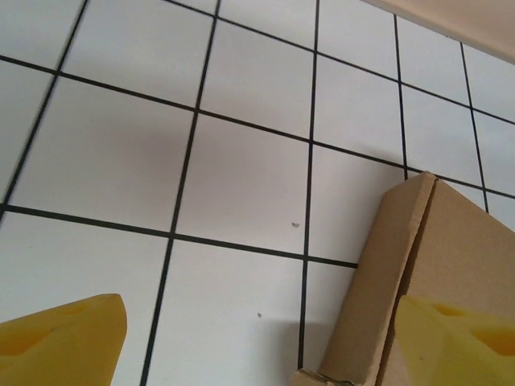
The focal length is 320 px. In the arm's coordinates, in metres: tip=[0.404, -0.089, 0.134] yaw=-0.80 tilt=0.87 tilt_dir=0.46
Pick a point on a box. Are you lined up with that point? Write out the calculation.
Box: pixel (433, 245)
Going straight down, the gripper lands at: (193, 312)
Offset right in the picture ≈ 0.151 m
Offset up in the picture ≈ 0.042 m
Picture right, in the arm's axes = (cos(yaw), sin(yaw)) = (cos(-0.80), sin(-0.80)) = (0.697, -0.717)
Picture up, in the arm's axes = (-sin(yaw), cos(yaw)) = (0.717, 0.697)
Move = offset right × picture right + offset up × picture up = 0.151 × (0.697, -0.717) + 0.042 × (0.717, 0.697) = (0.135, -0.079) m
Goal = tip + move = (0.404, -0.089) + (0.135, -0.079) = (0.539, -0.168) m
Distance to move = √(0.135² + (-0.079)²) = 0.156 m
Lined up (within 0.02 m)? 0.156 ≥ 0.02, so no
